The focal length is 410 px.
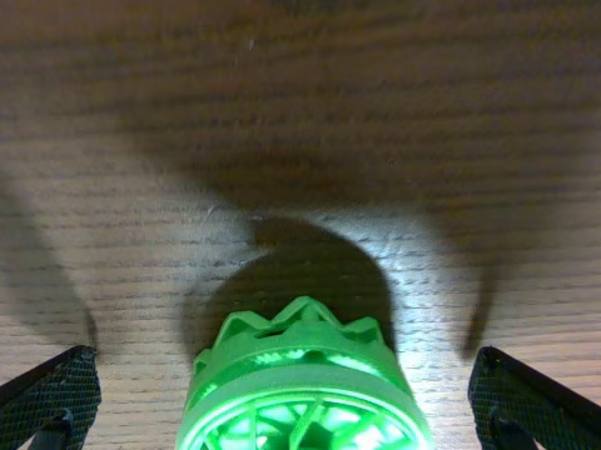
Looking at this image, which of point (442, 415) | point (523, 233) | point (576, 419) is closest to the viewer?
point (576, 419)

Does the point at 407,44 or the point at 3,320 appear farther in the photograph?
the point at 3,320

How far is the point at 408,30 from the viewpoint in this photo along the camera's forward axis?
0.214ft

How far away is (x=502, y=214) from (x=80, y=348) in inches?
3.69

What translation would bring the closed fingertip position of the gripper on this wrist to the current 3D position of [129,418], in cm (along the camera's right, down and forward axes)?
(-4.0, 1.8, 1.1)

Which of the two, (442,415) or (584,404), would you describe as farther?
(442,415)

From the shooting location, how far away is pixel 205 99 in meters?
0.068

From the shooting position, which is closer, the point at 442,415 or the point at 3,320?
the point at 3,320

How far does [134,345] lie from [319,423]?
48mm

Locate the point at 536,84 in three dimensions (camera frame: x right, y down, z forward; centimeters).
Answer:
(4.0, -2.4, 7.1)

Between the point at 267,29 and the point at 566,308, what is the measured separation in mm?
89

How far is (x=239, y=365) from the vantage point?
0.250ft

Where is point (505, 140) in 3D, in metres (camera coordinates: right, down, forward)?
(0.037, -0.015, 0.075)

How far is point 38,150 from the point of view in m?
0.070

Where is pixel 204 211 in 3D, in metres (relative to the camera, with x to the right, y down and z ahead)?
(-0.019, -0.003, 0.078)

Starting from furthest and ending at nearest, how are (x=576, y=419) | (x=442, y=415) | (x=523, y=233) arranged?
(x=442, y=415), (x=523, y=233), (x=576, y=419)

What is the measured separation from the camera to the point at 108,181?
0.074m

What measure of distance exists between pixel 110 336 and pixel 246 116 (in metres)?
0.061

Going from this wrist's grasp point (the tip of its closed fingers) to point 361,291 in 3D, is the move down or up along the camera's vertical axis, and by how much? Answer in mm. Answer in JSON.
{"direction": "up", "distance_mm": 19}

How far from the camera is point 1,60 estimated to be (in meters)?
0.063

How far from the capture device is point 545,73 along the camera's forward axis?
0.229 ft

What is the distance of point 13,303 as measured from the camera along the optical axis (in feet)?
0.282

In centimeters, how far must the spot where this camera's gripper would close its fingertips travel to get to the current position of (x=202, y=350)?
1.8

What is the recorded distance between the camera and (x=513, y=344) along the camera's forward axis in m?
0.100

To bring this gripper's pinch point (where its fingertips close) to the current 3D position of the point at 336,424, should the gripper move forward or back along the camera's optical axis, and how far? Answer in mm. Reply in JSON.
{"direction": "back", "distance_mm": 21}

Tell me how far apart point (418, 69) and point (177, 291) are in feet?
0.211
